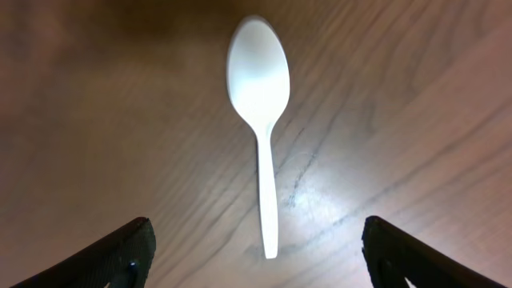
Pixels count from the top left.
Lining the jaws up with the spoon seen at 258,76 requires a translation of 0.3 cm right and 4.2 cm up.
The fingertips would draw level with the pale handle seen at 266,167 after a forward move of 8.4 cm.
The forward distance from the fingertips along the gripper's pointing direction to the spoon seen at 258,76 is 8.9 cm.
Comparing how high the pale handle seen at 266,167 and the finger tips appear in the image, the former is higher.
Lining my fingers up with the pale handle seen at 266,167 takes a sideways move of 0.8 cm right.
